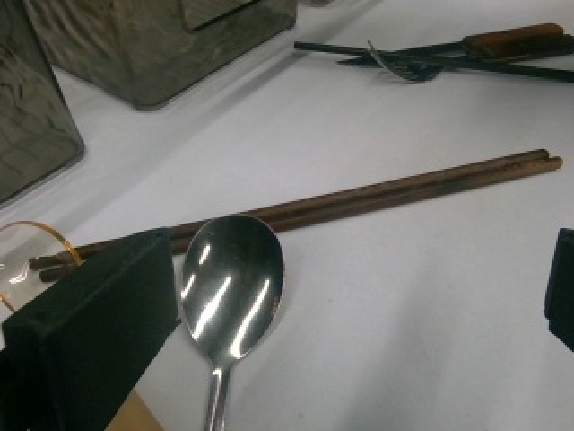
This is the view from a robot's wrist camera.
Distance of the wood-handled utensil near <508, 40> from the lens, in cm?
=> That's 28.6 centimetres.
How far into the scene is the surface at <45, 36>, counting from the camera, in cm?
=> 22.5 centimetres from the camera.
Tell which is farther away: the steel spoon near <234, 281> or the surface at <366, 264>.
=> The surface at <366, 264> is deeper.
How much distance separates the camera from the fork near <402, 67>, in cm?
=> 25.9 centimetres or so.
